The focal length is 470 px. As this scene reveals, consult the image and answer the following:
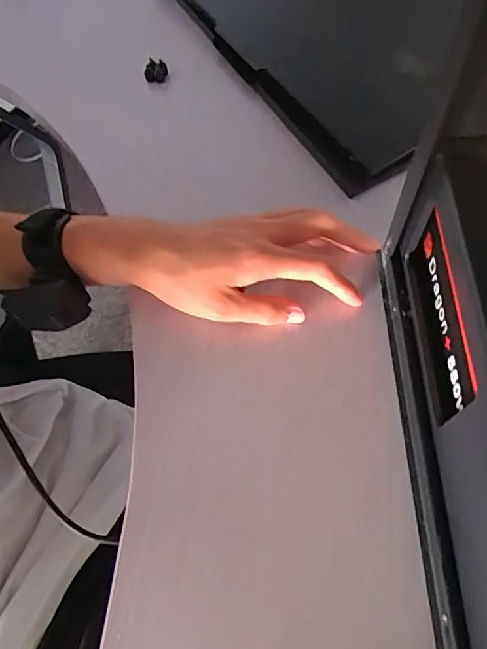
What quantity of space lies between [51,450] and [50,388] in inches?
3.11

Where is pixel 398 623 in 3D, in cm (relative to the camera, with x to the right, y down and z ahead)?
(8.8, 16.9, 26.7)

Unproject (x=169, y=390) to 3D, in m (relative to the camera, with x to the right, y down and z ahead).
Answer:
(-0.053, 0.047, 0.337)

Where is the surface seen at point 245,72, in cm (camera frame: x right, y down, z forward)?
(0.1, -22.6, 42.5)

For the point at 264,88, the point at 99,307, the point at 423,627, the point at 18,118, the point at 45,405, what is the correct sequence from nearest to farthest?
the point at 423,627, the point at 264,88, the point at 45,405, the point at 18,118, the point at 99,307

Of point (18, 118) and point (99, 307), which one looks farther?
point (99, 307)

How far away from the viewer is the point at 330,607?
0.279m

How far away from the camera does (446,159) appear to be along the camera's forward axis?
25.0 cm

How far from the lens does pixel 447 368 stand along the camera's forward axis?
28.1 cm

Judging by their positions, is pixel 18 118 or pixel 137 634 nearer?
pixel 137 634

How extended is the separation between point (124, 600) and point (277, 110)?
0.390 meters

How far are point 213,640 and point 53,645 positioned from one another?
16.6 cm

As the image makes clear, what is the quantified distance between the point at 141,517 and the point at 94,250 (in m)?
0.180

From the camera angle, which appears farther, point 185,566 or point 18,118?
point 18,118

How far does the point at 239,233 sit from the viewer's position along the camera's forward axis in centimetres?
31.4

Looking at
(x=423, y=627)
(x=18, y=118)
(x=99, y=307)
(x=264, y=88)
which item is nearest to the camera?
(x=423, y=627)

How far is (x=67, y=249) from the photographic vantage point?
34.1cm

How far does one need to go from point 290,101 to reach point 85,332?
2.924 feet

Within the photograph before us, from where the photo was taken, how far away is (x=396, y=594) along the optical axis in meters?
0.275

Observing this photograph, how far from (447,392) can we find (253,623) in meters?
0.177

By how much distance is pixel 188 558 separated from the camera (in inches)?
11.51

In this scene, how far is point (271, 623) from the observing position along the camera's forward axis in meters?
0.277

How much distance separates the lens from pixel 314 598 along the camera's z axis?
28.2 cm
